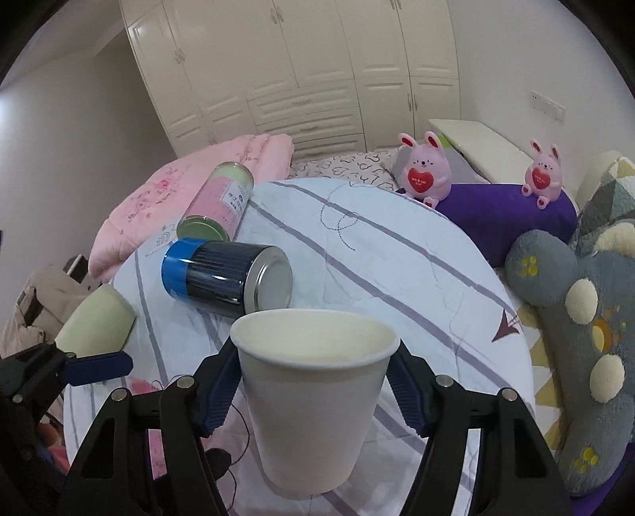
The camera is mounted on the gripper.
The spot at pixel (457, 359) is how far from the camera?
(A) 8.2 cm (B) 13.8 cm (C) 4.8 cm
B
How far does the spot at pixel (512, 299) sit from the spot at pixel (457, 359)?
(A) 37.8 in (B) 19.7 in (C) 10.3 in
B
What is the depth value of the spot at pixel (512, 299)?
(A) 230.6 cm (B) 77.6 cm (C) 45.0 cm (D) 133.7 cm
C
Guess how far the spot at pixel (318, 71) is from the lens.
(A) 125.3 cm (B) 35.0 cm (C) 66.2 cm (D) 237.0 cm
A
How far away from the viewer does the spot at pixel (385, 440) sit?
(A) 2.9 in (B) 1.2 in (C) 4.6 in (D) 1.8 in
C
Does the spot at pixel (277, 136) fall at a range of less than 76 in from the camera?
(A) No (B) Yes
B
